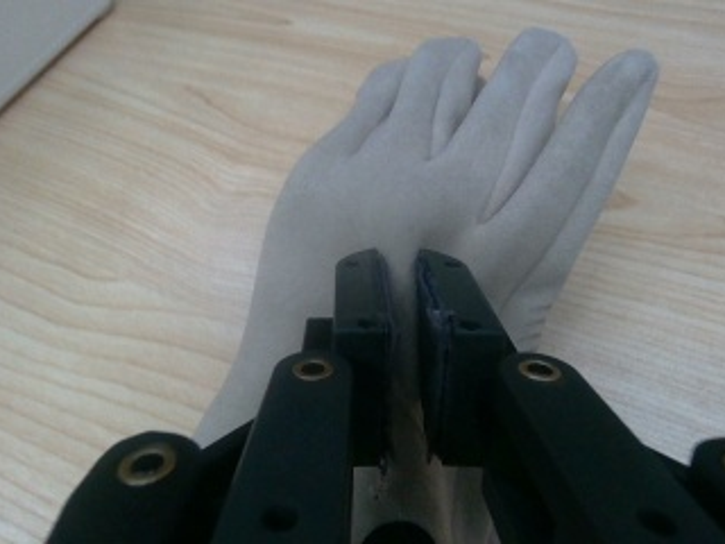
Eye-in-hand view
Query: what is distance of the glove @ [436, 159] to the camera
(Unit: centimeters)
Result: ~11.0 centimeters
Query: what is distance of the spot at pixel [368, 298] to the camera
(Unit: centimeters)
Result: ~8.2 centimeters
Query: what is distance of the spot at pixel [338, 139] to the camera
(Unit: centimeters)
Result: ~12.7 centimeters
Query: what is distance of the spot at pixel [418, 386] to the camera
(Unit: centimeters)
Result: ~8.9 centimeters
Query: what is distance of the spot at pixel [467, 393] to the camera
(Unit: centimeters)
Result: ~7.6 centimeters
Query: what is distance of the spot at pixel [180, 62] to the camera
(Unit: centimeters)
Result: ~22.9 centimeters
